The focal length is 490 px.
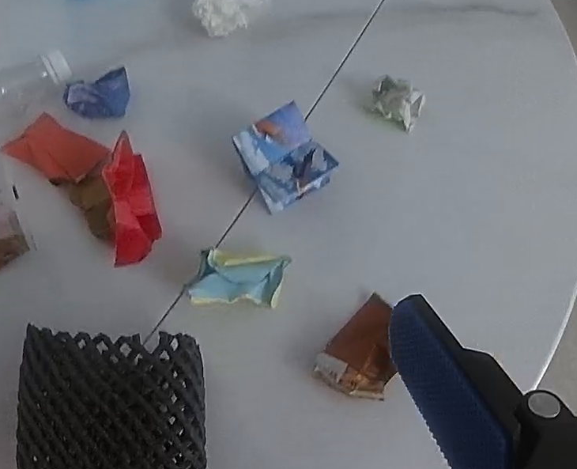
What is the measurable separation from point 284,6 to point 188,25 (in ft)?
0.317

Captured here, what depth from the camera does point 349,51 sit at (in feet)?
1.361

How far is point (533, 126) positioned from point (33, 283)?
414 mm

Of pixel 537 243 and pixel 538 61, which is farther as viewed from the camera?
pixel 538 61

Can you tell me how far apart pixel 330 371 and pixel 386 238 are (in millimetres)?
102

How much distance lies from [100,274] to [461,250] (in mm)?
248

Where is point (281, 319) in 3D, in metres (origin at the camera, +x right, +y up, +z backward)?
(-0.003, -0.053, -0.305)

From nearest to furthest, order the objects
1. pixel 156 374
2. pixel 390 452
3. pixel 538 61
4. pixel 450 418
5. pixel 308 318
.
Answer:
pixel 450 418 → pixel 156 374 → pixel 390 452 → pixel 308 318 → pixel 538 61

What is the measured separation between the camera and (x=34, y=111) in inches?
15.05

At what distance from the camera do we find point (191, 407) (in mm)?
232

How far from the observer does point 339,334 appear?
295 millimetres

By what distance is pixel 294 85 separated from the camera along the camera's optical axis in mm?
393

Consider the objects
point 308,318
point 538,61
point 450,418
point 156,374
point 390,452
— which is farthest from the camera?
point 538,61

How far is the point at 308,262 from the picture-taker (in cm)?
32.3

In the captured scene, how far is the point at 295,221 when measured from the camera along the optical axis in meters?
0.337

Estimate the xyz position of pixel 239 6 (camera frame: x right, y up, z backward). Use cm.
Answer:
(-4.1, 21.1, -42.1)

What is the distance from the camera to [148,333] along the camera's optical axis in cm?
29.9

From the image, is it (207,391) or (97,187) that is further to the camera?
(97,187)

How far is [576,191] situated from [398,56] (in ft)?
0.641

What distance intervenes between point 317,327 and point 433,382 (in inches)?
8.11

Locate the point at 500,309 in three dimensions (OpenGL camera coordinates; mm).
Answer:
(145, -53, -307)

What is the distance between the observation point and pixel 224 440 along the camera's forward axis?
270 millimetres
